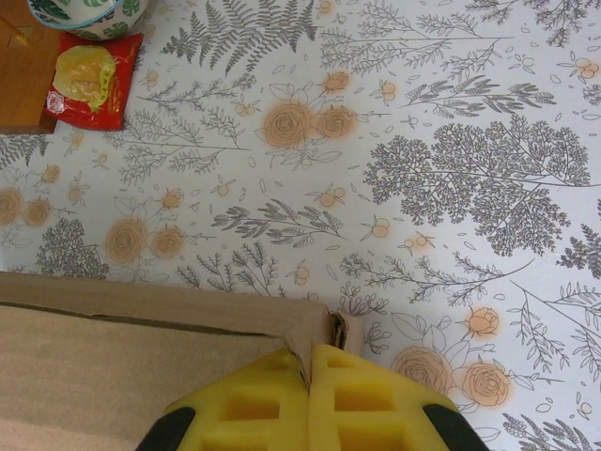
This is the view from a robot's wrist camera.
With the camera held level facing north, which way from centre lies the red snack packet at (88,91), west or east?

West.

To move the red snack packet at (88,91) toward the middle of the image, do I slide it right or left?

Right.

